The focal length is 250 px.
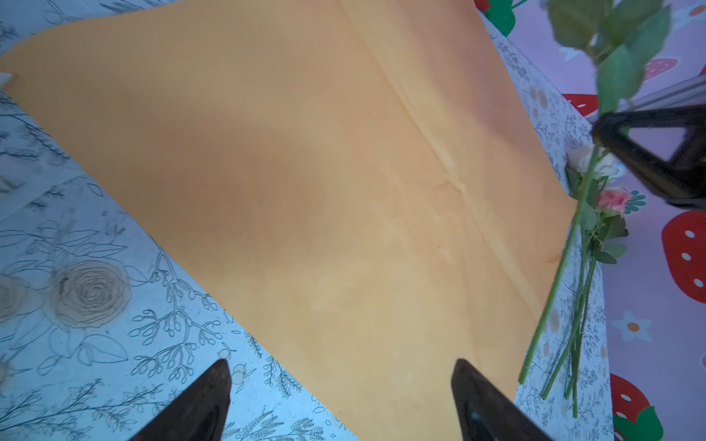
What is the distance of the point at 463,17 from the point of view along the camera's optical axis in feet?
1.266

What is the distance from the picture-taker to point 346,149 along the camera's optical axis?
0.253m

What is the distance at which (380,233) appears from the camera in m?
0.263

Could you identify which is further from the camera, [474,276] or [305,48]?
[474,276]

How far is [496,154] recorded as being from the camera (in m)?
0.392

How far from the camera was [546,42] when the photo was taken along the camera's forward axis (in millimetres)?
491

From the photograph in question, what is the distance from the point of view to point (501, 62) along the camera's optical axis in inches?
16.94

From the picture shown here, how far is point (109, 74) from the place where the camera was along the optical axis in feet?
0.544

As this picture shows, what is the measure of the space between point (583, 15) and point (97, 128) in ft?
1.253

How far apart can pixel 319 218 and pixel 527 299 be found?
1.208 feet

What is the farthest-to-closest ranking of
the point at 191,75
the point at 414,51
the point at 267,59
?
the point at 414,51 > the point at 267,59 > the point at 191,75

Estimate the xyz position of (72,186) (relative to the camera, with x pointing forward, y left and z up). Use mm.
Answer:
(152, 167, 26)

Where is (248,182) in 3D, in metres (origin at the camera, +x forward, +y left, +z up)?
(0.203, 0.078, 0.037)

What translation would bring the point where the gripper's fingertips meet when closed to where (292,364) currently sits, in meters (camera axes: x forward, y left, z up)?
(0.112, 0.042, -0.054)

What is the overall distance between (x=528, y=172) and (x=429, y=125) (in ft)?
0.821

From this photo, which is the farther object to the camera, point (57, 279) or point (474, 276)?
point (474, 276)

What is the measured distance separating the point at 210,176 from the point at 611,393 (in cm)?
89.1

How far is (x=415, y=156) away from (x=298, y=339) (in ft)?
0.760

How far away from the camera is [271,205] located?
210 millimetres

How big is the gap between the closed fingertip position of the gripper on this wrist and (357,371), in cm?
15.9

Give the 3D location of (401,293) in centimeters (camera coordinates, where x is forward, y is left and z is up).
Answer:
(26.9, -6.4, -6.4)

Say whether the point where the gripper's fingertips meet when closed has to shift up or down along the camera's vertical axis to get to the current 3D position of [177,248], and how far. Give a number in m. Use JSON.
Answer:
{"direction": "up", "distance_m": 0.039}

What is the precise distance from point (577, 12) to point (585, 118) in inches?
25.13

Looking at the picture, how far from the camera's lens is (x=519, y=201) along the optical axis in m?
0.409

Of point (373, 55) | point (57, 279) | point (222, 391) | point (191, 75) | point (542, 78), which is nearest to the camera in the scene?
point (222, 391)

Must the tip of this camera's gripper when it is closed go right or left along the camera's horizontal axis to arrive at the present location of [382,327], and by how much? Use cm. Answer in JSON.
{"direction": "right", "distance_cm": 4.2}
